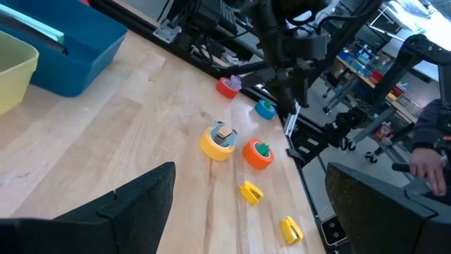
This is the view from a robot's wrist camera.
Hit the yellow bin @ <19, 53> sideways toward the farthest side edge of the frame. Which way is that, left or right?
right
If the orange roll @ <258, 161> were moved across to the opposite side of the gripper, which way would it go in the image, left or right?
left
If the arm reached for the image centre instead of the yellow bin @ <19, 53>, which way would it need to shift to reach the yellow bin @ <19, 53>, right or left?
left
